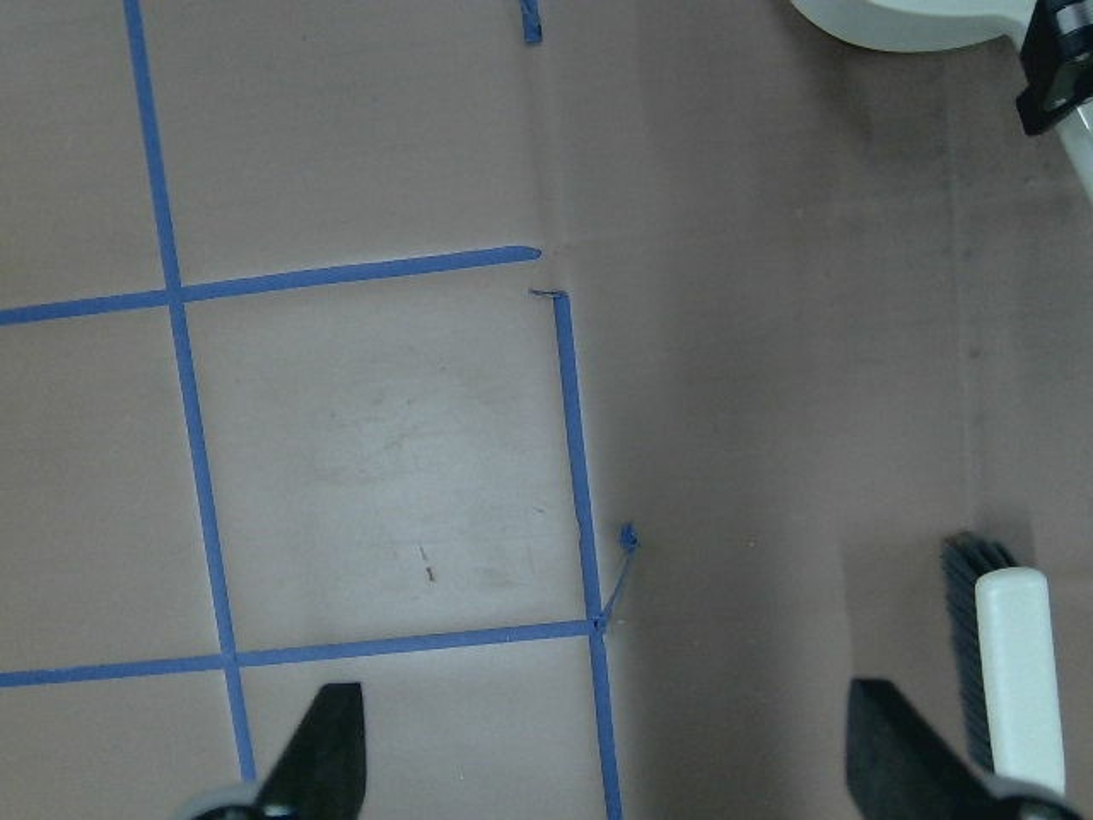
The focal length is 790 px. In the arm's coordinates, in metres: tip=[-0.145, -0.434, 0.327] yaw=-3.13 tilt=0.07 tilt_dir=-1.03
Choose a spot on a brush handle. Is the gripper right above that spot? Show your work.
Brush handle: pixel (1011, 597)
Going straight down, the gripper lands at: (594, 476)
Gap right in the image ~ 0.228 m
Gap up in the image ~ -0.064 m
Image right, in the arm's axes = (cos(yaw), sin(yaw)) = (cos(-3.13), sin(-3.13)) = (-1.000, -0.012)
Image up, in the arm's axes = (-sin(yaw), cos(yaw)) = (0.012, -1.000)
Move = gap right * image right + gap up * image up = 0.228 * (-1.000, -0.012) + (-0.064) * (0.012, -1.000) = (-0.229, 0.061) m
New position = tip + move = (-0.145, -0.434) + (-0.229, 0.061) = (-0.374, -0.373) m
Length of the move = sqrt((-0.229)**2 + 0.061**2) = 0.237 m
Lined up (within 0.02 m)? 0.237 >= 0.02, so no
